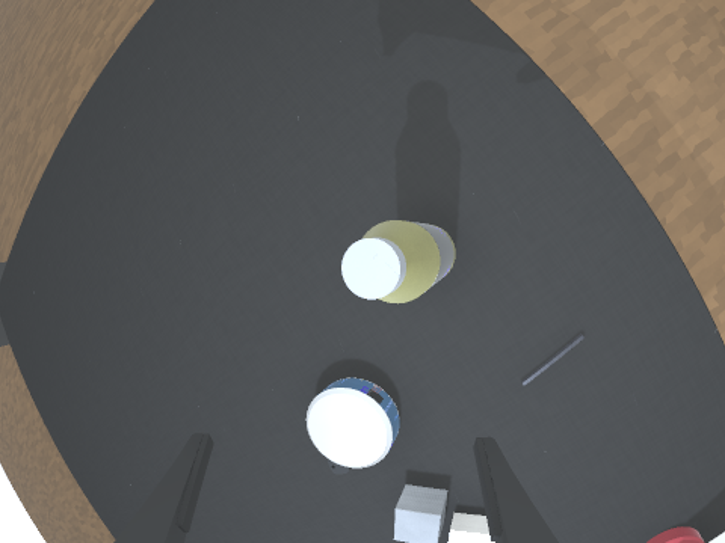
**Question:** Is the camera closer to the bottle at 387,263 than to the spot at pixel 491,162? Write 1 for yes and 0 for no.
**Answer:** 1

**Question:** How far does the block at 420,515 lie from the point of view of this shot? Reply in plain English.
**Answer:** The camera sees the block at 420,515 at a depth of 32.2 centimetres.

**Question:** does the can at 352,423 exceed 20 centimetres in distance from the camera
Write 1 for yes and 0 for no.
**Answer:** 1

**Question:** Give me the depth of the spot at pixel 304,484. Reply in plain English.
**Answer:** The z-distance from the camera to the spot at pixel 304,484 is 41.1 centimetres.

